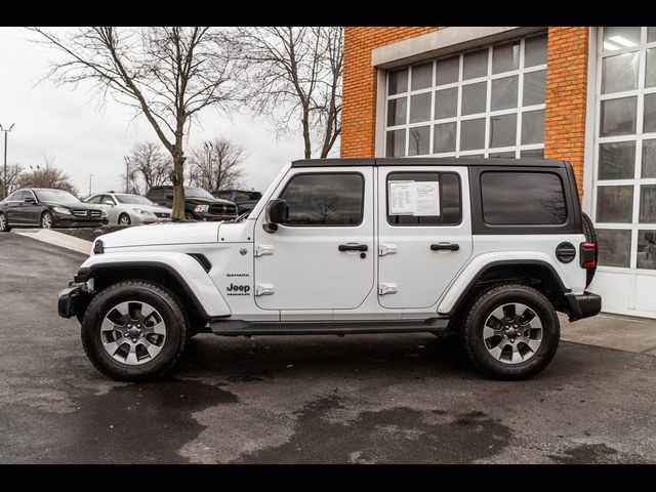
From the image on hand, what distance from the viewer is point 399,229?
17.1 ft

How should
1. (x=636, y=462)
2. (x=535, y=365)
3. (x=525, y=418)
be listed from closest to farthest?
1. (x=636, y=462)
2. (x=525, y=418)
3. (x=535, y=365)

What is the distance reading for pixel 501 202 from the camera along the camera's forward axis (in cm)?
538

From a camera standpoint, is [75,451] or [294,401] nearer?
[75,451]

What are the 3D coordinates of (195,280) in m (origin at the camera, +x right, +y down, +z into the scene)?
(-1.13, 0.29, 5.03)

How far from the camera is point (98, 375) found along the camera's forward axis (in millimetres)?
5273

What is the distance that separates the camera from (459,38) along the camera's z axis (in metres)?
9.90

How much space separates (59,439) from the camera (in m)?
3.77

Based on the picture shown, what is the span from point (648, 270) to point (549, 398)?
4330 millimetres

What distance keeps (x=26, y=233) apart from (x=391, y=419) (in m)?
16.7

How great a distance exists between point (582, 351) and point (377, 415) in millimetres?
3192

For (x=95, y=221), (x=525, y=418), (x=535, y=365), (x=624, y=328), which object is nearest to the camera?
(x=525, y=418)

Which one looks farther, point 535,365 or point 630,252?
point 630,252

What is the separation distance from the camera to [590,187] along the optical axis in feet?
28.1

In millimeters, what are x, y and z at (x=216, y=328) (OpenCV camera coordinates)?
(-960, 713, 5082)

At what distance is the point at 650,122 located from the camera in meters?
8.07

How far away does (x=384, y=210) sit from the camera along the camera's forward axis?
5.23 m

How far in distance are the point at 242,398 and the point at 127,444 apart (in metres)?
1.16

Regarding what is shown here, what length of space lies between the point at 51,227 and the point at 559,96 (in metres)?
15.6

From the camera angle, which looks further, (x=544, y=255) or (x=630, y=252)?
(x=630, y=252)

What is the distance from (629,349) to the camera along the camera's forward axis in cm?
648

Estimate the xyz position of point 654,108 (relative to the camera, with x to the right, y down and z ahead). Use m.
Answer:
(4.45, -1.88, 8.02)

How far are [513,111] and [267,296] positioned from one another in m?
6.21
